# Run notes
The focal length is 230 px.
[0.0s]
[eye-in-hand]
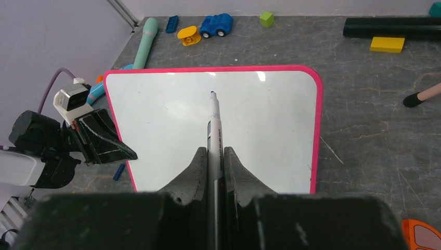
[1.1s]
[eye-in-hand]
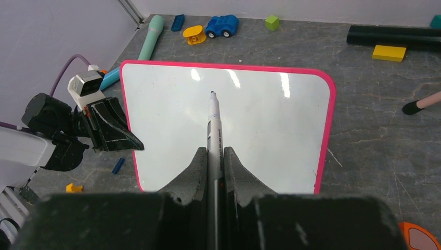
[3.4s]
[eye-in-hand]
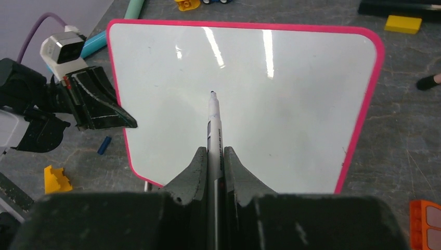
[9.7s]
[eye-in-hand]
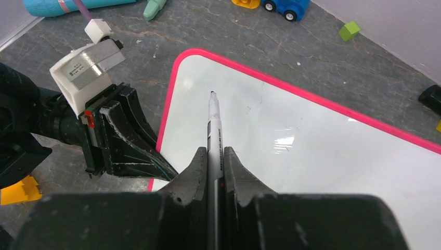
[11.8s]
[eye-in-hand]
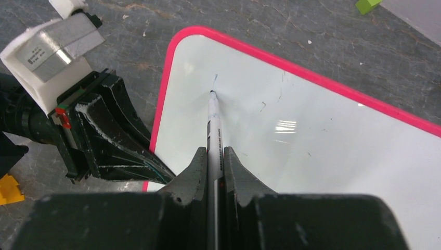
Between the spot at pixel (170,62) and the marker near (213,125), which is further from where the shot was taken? spot at pixel (170,62)
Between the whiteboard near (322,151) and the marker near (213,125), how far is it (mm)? 87
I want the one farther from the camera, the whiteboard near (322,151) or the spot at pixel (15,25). spot at pixel (15,25)
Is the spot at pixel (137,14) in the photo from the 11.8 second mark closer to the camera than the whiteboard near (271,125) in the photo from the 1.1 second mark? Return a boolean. False
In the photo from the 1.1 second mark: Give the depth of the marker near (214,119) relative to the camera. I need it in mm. 154
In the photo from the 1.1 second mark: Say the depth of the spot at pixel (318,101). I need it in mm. 239
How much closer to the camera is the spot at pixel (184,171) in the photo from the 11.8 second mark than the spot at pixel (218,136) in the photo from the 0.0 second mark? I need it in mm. 43
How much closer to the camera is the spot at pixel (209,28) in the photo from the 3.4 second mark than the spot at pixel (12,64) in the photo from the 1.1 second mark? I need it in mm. 370
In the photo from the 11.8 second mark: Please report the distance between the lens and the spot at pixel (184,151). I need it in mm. 219
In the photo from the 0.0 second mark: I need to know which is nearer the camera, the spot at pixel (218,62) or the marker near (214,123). marker near (214,123)
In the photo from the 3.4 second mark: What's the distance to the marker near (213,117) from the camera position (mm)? 157
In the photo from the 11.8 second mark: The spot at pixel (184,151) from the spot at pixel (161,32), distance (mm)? 257
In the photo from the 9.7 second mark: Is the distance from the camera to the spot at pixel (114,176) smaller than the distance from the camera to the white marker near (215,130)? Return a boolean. False
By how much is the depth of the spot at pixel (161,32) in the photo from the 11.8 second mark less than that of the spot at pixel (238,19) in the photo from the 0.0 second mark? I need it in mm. 246
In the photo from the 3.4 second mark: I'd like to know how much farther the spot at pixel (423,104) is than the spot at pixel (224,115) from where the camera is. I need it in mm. 72
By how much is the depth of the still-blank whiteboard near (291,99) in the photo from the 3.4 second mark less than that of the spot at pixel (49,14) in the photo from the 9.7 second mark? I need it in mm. 196
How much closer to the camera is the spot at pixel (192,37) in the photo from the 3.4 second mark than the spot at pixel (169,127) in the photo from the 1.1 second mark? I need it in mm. 108
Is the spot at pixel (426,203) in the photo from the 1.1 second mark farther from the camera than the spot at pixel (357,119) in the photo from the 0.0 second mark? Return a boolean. False
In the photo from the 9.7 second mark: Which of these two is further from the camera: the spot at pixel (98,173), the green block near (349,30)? green block near (349,30)
